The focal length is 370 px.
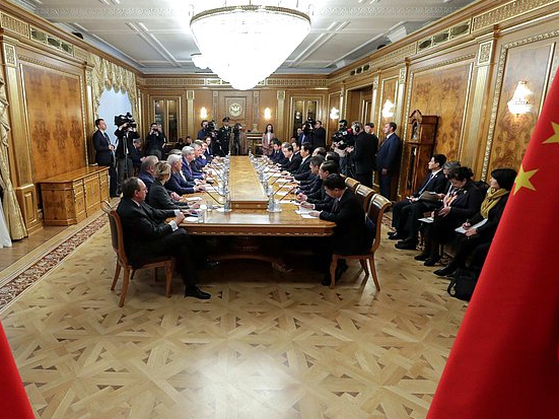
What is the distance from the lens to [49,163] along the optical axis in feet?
18.9

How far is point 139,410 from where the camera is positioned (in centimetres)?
221

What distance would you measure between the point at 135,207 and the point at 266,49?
218 cm

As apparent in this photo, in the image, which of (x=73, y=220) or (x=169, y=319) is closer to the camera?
(x=169, y=319)

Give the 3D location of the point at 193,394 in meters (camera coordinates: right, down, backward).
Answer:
(-0.58, 1.21, -2.39)

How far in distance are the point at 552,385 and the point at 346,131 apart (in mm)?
9401

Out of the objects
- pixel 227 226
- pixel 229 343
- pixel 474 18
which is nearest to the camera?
pixel 229 343

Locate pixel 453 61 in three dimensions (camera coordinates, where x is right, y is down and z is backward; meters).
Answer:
(2.68, -2.33, -6.12)

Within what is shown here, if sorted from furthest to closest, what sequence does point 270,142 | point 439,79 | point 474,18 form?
point 270,142
point 439,79
point 474,18

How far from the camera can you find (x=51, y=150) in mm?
5808

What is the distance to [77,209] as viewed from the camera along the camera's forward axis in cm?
586

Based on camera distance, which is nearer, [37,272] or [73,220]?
[37,272]

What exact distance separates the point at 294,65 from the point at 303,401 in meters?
11.6

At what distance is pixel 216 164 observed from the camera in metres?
8.43

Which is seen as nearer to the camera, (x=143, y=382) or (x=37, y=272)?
(x=143, y=382)

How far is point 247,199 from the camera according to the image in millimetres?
4274

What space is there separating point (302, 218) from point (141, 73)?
10.7 meters

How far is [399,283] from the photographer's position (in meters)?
4.29

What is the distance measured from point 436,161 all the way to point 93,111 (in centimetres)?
681

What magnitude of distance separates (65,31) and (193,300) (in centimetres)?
560

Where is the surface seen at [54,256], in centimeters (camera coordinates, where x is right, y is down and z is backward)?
(-290, 60, -440)

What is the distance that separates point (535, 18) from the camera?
4.55 meters

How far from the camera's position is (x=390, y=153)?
7.49m
